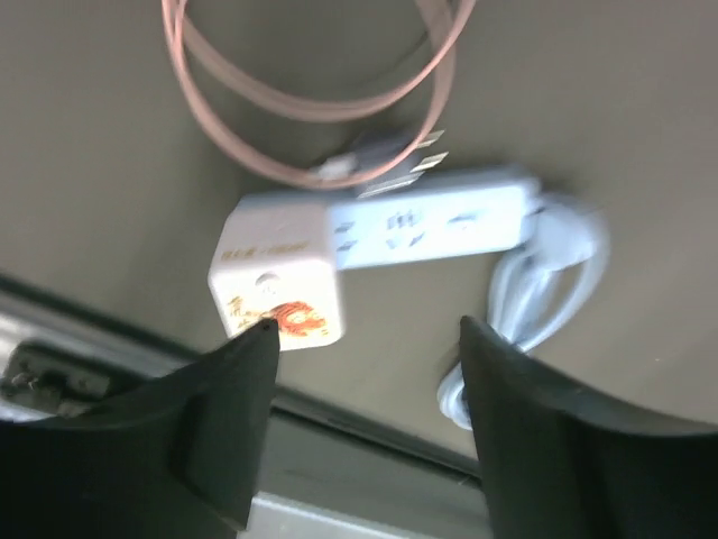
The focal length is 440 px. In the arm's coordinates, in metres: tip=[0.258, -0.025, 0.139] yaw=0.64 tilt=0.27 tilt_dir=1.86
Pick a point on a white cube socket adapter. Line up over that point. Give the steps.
White cube socket adapter: pixel (285, 246)
Spot straight below the gripper: (349, 183)
Error right in the picture ≈ -0.032 m
Error up in the picture ≈ -0.004 m
Picture right, in the arm's axes = (cos(yaw), sin(yaw)) = (cos(0.64), sin(0.64)) = (0.802, 0.597)
Picture up, in the arm's axes = (-sin(yaw), cos(yaw)) = (-0.597, 0.802)
Move = error right × picture right + error up × picture up = -0.032 × (0.802, 0.597) + (-0.004) × (-0.597, 0.802) = (-0.023, -0.022) m
Target = tip + move = (0.258, -0.025) + (-0.023, -0.022) = (0.235, -0.047) m
Length of the move = √((-0.023)² + (-0.022)²) = 0.032 m
Lined up to begin with (within 0.02 m)? 0.032 ≥ 0.02, so no
